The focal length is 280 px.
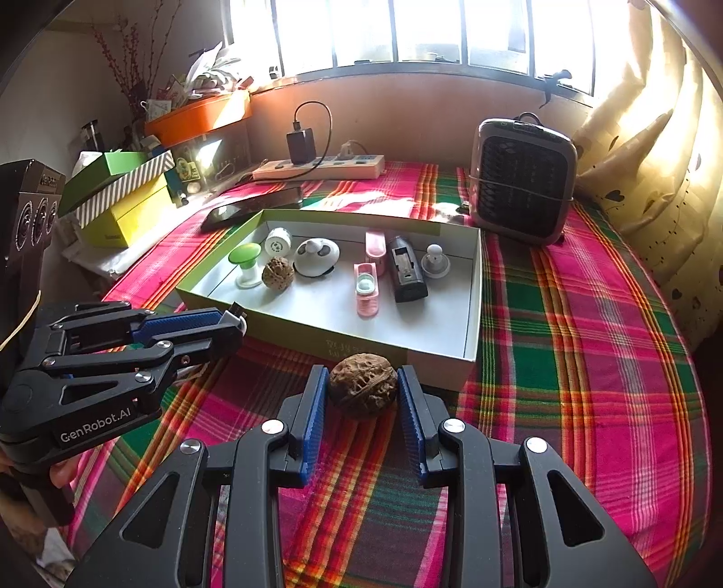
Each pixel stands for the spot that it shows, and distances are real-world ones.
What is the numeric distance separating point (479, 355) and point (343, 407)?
11.8 cm

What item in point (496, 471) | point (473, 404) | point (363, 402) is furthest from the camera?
point (473, 404)

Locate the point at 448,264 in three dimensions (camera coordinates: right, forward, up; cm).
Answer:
(7.6, 23.1, 3.3)

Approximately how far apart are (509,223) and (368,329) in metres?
0.200

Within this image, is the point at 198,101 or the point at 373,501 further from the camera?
the point at 198,101

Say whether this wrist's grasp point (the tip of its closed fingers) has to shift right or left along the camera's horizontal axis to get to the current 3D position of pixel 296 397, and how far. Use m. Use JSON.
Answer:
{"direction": "left", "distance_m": 0.025}

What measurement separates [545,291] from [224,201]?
51.6 centimetres

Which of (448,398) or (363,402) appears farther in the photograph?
(448,398)

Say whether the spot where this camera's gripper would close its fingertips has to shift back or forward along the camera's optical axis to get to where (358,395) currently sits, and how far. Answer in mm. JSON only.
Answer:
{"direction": "back", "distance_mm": 25}

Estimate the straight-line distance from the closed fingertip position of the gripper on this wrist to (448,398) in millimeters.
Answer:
68

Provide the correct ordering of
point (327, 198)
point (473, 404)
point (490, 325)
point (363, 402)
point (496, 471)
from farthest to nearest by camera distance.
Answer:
point (327, 198)
point (490, 325)
point (473, 404)
point (363, 402)
point (496, 471)

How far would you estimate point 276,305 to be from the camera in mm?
233

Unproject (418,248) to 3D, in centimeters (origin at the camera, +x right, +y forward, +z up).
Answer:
(5.8, 26.6, 5.3)

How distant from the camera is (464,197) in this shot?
374mm

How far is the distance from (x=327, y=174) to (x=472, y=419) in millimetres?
445

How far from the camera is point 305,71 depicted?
47.3cm

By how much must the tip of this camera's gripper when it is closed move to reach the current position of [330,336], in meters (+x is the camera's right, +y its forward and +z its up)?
(-0.018, 0.033, 0.017)

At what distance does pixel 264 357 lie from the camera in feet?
0.646

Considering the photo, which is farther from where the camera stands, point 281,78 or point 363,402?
point 281,78

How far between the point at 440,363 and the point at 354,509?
9.4 cm

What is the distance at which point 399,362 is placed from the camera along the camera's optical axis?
0.521 feet

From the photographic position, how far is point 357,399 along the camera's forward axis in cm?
10.4

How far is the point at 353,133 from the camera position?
1.767ft

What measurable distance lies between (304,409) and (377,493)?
0.265 ft

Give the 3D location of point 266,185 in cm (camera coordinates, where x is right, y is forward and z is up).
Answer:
(-18.0, 48.5, 22.9)

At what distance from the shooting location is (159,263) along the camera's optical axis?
1.058 ft

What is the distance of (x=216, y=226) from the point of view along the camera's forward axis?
0.359m
